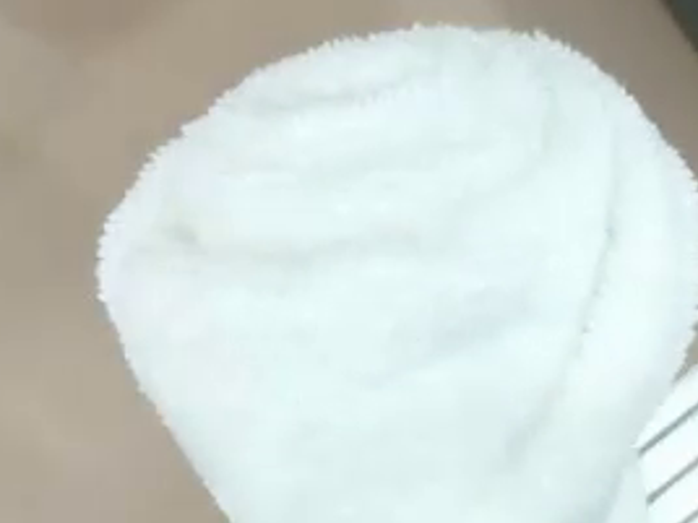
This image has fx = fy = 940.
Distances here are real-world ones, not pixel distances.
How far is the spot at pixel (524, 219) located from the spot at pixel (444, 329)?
1.6 cm
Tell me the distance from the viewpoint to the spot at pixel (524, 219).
10.6 cm
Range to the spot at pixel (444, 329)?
10.3 cm
